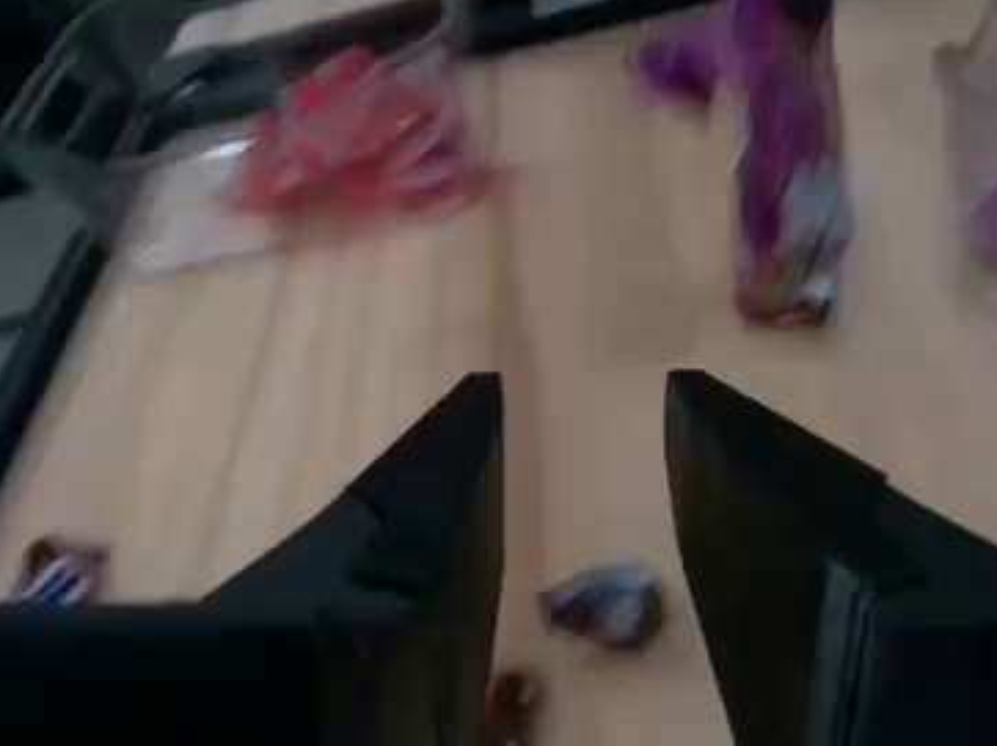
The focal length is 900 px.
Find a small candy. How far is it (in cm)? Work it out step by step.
Location: (604, 606)
Edge pixels: (541, 606), (662, 606)
Size in the image = 662 - 541 = 121 px
Physical size ≈ 3.9 cm
Depth = focal length × physical size / size in the image = 900 × 3.9 / 121 = 29.0 cm
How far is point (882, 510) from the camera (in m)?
0.07
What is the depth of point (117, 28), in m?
0.60
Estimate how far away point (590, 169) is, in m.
0.47
